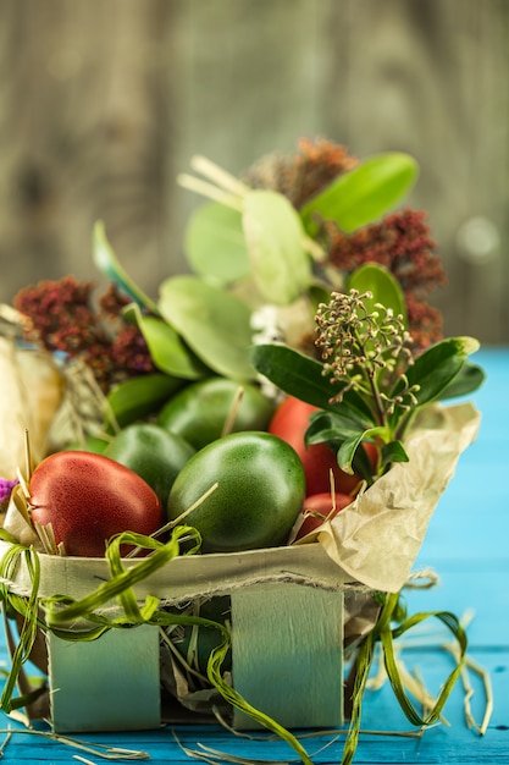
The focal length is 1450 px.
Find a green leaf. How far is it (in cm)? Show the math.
Position in the image: (304, 379)
Edge pixels: (250, 348), (372, 419)
Span in pixels = √((372 − 250)² + (419 − 348)²) = 141 px
True span ≈ 5.8 cm
Distance from the camera = focal length × true span ÷ span in pixels = 1450 × 5.8 ÷ 141 = 59.6 cm
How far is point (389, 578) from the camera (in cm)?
54.3
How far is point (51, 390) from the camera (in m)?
0.70
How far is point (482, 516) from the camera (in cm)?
83.2
